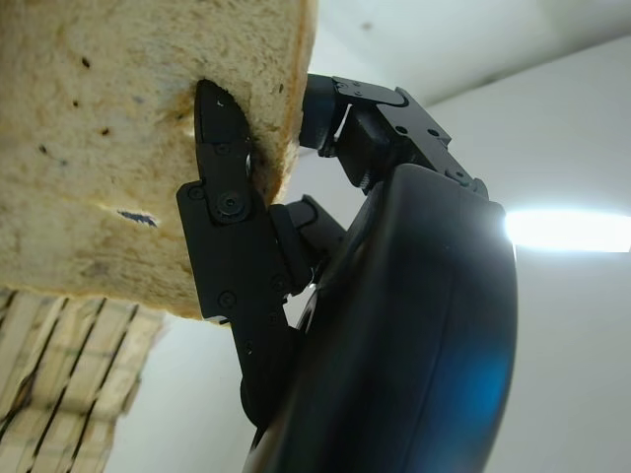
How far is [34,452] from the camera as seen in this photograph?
225.0 centimetres

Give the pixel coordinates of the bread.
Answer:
(108,139)
